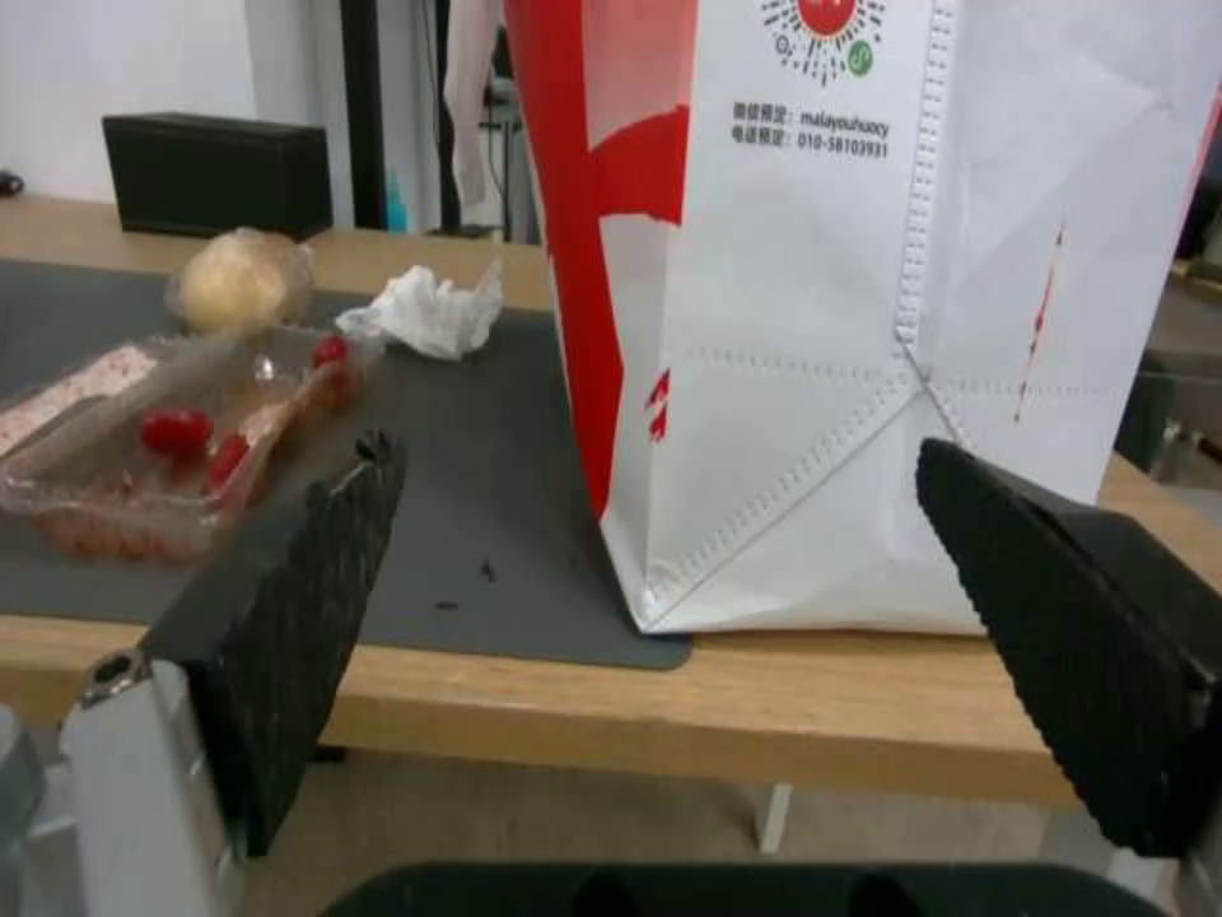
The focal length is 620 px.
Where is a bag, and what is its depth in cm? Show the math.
Location: (878, 307)
Endpoints: (556, 317), (1153, 317)
Size in the image = 1153 - 556 = 597 px
Actual size: about 25.3 cm
Depth = focal length * actual size / size in the image = 620 * 25.3 / 597 = 26.3 cm
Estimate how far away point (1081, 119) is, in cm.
22.2
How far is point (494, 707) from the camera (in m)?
0.25
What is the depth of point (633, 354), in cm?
25.8
